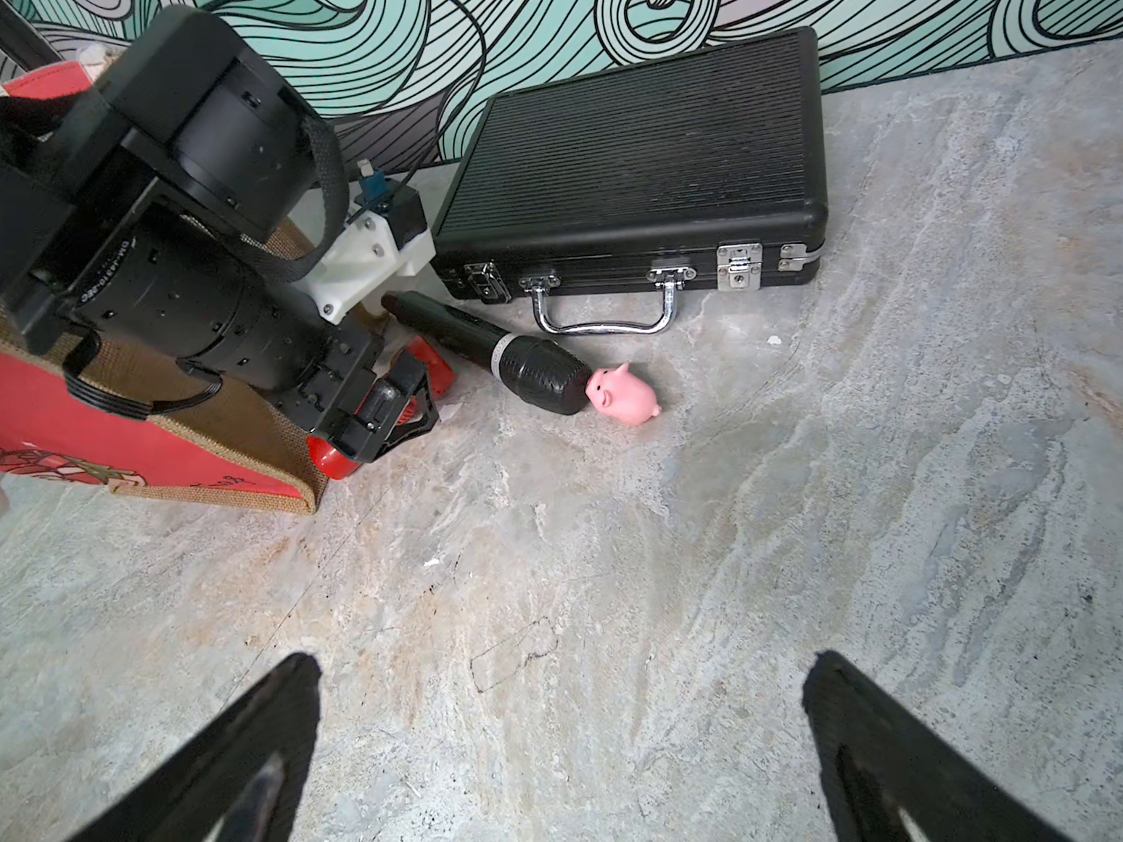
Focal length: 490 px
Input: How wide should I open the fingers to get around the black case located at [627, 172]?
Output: 29.0 cm or so.
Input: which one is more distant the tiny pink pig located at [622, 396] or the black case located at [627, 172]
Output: I'd go with the black case.
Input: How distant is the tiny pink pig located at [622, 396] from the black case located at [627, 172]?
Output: They're about 17.0 cm apart.
